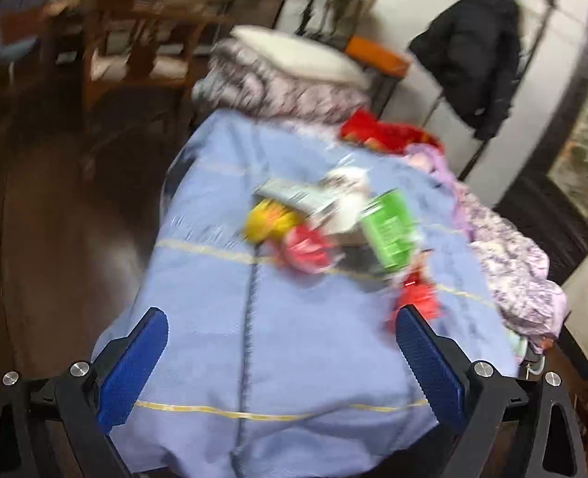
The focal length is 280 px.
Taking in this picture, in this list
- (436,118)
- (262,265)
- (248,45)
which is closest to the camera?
(262,265)

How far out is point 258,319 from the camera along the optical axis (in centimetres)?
24.2

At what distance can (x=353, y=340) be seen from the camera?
0.258 meters

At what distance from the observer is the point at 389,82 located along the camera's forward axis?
1.566 meters

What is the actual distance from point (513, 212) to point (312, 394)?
145.9 centimetres

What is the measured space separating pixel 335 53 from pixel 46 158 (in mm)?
1531

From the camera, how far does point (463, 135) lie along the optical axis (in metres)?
1.347

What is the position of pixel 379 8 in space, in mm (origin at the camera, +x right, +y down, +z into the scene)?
(616, -1583, 1428)

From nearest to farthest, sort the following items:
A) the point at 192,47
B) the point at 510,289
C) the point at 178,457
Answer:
the point at 178,457 < the point at 510,289 < the point at 192,47

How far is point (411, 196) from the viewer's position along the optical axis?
1.698 feet

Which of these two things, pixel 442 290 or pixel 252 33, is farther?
pixel 252 33

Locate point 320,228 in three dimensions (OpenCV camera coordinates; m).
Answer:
(0.028, -0.011, 0.298)

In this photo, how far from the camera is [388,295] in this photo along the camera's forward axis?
1.027 ft

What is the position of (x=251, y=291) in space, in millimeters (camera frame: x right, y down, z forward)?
(-39, 49, 261)

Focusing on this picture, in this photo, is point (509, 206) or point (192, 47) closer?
point (192, 47)

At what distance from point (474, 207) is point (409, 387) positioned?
1.106m

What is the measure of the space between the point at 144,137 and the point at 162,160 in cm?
23.7

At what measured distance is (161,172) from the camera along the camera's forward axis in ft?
3.618

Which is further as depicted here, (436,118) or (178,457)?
(436,118)

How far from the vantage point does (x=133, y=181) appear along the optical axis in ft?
3.320

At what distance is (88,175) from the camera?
91.6cm

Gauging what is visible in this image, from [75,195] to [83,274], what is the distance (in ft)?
1.241

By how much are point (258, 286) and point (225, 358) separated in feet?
0.265
